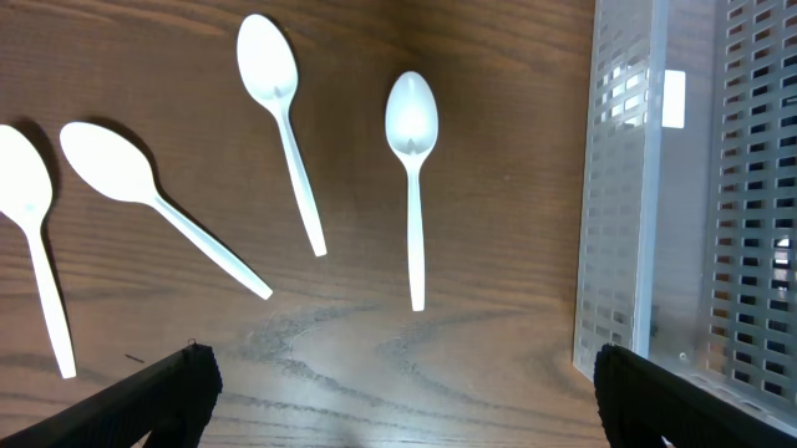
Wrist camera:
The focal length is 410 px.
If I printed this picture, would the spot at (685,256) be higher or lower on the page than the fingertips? higher
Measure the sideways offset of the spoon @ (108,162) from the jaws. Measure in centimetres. 19.6 left
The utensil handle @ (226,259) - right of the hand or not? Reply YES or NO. NO
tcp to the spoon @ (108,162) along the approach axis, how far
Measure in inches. 7.4
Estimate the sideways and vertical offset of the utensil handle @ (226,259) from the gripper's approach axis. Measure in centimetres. 12.2 left; 7.4 down
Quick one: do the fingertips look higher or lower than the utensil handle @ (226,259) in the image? lower
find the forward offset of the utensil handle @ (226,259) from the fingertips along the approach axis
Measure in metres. 0.171
